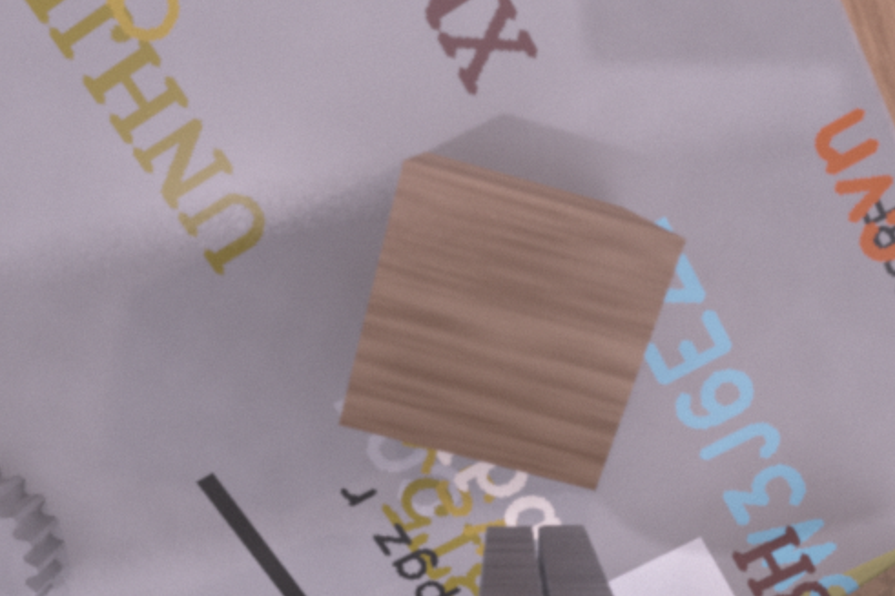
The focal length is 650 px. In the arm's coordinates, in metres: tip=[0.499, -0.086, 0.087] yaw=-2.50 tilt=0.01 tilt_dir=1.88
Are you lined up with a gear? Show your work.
Gear: pixel (0, 549)
Going straight down, the gripper lands at: (526, 485)
Gap right in the picture: about -0.108 m
Gap up in the picture: about -0.009 m
Picture right, in the arm's axes = (cos(yaw), sin(yaw)) = (cos(-2.50), sin(-2.50)) = (-0.801, -0.598)
Picture up, in the arm's axes = (-sin(yaw), cos(yaw)) = (0.598, -0.801)
Move = gap right * picture right + gap up * picture up = -0.108 * (-0.801, -0.598) + (-0.009) * (0.598, -0.801) = (0.081, 0.072) m
New position = tip + move = (0.499, -0.086) + (0.081, 0.072) = (0.580, -0.014) m
Distance to move = sqrt(0.081^2 + 0.072^2) = 0.108 m
Lined up (within 0.02 m)? 0.108 >= 0.02, so no
